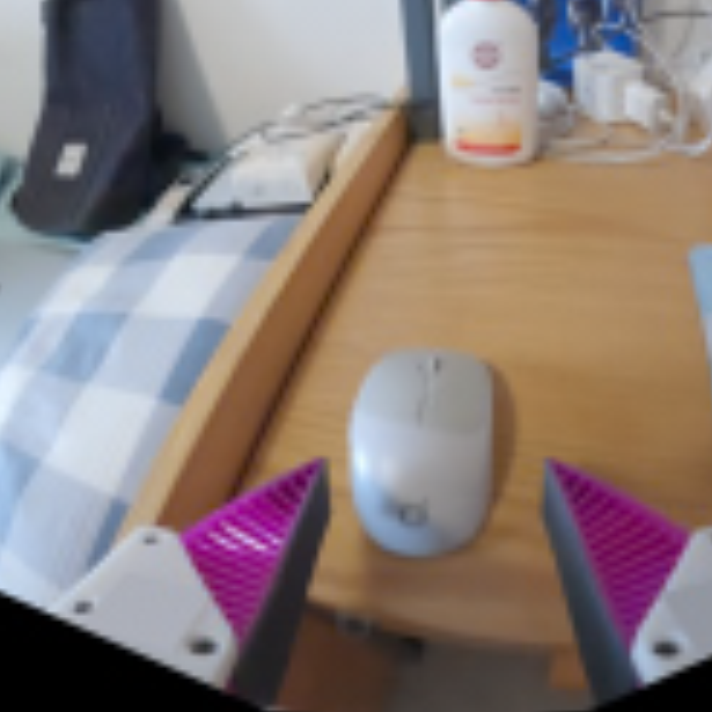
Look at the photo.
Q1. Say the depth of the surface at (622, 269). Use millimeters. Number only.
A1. 305

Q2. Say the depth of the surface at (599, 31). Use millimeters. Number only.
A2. 423

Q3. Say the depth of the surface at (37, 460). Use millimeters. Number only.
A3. 313

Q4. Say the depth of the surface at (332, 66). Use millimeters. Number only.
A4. 655

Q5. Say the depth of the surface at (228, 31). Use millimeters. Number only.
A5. 654

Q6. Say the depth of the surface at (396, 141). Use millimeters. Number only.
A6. 434

